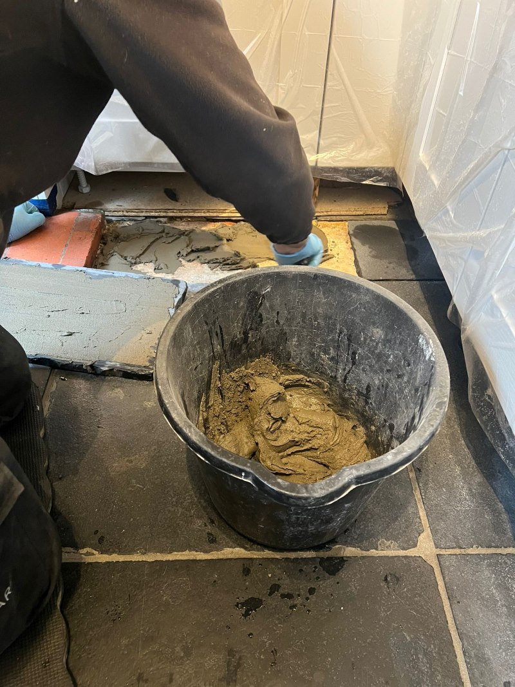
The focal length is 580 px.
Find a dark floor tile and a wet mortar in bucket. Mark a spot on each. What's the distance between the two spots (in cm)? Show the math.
Dark floor tile: at (162, 480), depth ≈ 66.3 cm
Wet mortar in bucket: at (284, 420), depth ≈ 66.6 cm
Offset across the image ≈ 15.6 cm
Depth offset = 66.6 − 66.3 = 0.3 cm
Straight-line distance = √(offset across the image² + depth offset²) = √(15.6² + 0.3²) = 15.6 cm
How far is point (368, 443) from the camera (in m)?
0.67
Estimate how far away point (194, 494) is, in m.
0.65
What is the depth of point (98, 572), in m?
0.59
